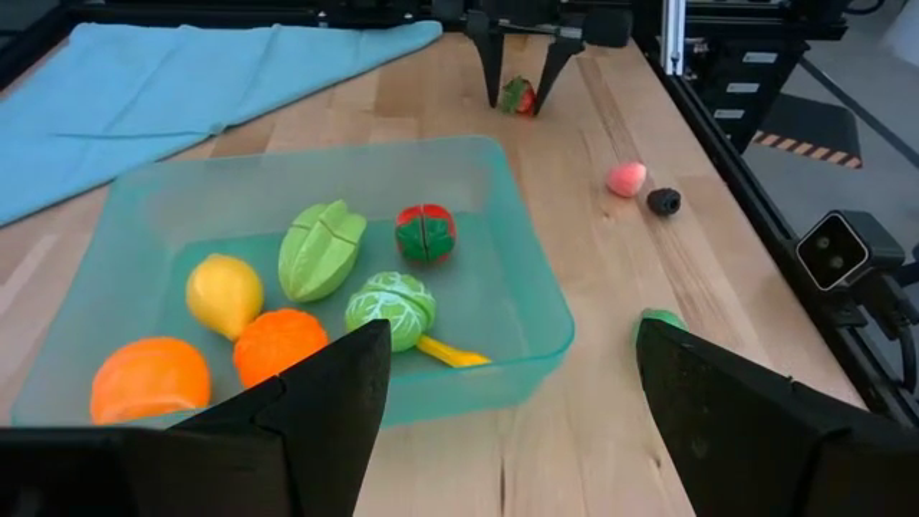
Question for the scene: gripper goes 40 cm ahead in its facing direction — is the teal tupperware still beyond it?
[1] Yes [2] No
[2] No
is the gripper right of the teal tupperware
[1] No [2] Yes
[2] Yes
